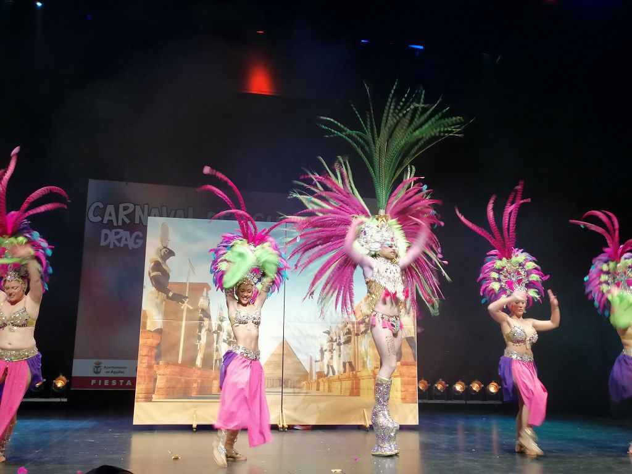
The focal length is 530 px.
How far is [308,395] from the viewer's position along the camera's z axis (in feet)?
18.1

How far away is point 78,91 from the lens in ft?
21.1

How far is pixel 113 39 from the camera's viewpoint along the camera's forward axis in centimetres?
604

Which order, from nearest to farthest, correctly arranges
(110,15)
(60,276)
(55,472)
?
1. (55,472)
2. (110,15)
3. (60,276)

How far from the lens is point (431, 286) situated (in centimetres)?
438

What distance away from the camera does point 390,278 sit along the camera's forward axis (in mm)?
4027

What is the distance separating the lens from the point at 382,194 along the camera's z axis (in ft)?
14.0

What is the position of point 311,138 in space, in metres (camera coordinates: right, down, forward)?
(-0.06, -1.30, 6.98)

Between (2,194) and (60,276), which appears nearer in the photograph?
(2,194)

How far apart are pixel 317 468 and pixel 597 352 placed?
19.6 ft

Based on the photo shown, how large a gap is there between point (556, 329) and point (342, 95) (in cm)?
473

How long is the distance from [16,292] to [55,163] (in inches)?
137

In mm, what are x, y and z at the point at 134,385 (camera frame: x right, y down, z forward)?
(-2321, 1902, 6762)

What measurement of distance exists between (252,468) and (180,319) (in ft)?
7.61

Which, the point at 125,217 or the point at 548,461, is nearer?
the point at 548,461

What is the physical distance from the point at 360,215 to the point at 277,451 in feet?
6.40

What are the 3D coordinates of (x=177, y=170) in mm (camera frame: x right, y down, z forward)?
(-1848, -893, 7039)

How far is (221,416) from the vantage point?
11.8 feet

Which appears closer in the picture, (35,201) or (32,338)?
(32,338)

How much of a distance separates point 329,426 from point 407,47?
4.47 meters

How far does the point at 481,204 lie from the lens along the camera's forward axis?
25.3 feet

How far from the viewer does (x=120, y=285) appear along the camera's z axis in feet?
22.0

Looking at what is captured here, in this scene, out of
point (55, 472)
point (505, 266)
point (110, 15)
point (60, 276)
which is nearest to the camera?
point (55, 472)
